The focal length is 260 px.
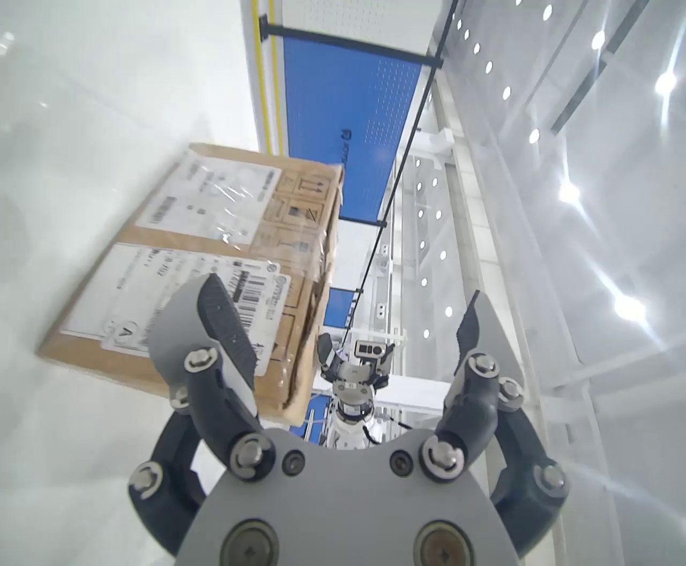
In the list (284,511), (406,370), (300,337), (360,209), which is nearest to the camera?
(284,511)

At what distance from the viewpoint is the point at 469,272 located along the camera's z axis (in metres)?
5.898

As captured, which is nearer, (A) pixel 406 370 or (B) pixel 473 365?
(B) pixel 473 365

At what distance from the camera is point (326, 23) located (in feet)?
4.872

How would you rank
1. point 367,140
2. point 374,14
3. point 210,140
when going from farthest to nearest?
point 367,140 > point 374,14 > point 210,140

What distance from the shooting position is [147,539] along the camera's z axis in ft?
0.957

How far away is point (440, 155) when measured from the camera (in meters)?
7.104

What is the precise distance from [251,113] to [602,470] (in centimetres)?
556.4

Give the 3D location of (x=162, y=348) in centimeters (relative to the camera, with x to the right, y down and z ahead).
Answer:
(-5.8, 2.0, 7.7)

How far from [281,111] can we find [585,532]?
255.20 inches

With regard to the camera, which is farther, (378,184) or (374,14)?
(378,184)

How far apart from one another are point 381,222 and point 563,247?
3.748m

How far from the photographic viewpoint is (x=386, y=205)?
253.2cm

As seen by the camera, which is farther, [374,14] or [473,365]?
[374,14]

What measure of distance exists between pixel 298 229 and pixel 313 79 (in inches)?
81.13

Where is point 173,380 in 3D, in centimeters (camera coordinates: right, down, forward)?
(-5.4, 3.0, 7.6)

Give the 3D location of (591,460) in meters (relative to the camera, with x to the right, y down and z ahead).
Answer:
(3.565, 2.638, 3.428)

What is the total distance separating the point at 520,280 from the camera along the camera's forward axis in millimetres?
5153

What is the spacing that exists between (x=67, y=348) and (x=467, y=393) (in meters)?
0.223

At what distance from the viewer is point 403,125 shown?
6.210ft

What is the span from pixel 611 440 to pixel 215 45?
5.482 metres

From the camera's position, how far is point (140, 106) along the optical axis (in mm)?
190

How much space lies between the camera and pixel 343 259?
318.5cm
